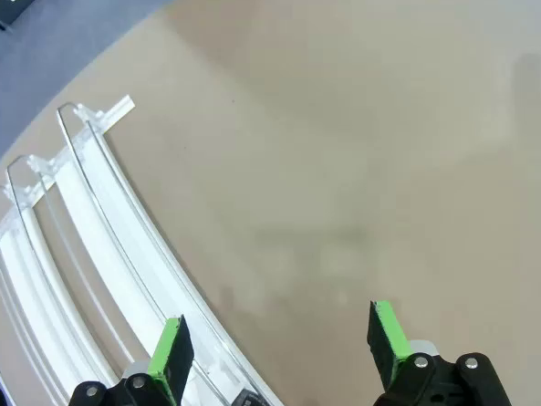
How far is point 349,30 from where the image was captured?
0.878ft

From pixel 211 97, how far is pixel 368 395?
0.274m

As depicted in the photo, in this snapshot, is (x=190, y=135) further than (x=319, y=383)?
Yes

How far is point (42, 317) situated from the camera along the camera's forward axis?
25.5cm

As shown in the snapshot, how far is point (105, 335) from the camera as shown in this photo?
24.7 cm

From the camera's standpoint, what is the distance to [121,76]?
292 millimetres

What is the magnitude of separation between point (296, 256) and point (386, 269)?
0.067m

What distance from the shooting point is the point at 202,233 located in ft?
0.831

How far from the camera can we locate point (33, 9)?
1389 millimetres

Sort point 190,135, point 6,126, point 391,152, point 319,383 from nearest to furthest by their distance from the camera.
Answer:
point 319,383, point 391,152, point 190,135, point 6,126

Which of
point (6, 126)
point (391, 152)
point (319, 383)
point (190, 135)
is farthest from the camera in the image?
point (6, 126)

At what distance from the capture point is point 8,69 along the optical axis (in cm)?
131.5

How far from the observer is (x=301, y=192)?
24.8cm

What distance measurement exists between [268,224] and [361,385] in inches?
5.63

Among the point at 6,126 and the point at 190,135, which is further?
the point at 6,126

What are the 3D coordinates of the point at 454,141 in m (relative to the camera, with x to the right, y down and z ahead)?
(0.150, -0.051, 0.239)

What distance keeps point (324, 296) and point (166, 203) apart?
0.474ft

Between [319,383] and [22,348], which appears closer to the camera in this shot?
[319,383]

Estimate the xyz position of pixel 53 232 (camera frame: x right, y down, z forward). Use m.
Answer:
(-0.209, 0.027, 0.271)

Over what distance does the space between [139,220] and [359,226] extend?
6.87 inches

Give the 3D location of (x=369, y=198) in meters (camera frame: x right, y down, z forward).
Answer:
(0.074, -0.004, 0.241)

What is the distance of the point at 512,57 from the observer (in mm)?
243

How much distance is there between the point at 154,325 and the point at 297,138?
0.187 metres
